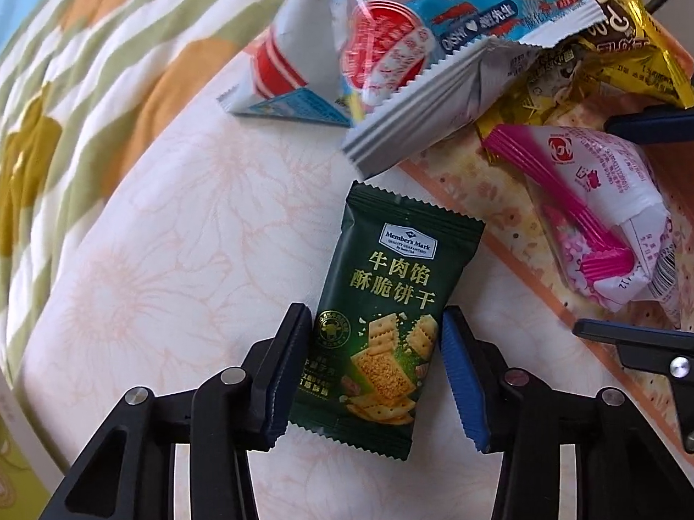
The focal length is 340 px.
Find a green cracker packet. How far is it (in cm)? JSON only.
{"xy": [376, 309], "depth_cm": 10.6}
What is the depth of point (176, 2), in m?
0.407
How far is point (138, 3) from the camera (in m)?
0.407
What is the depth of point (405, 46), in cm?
7.3
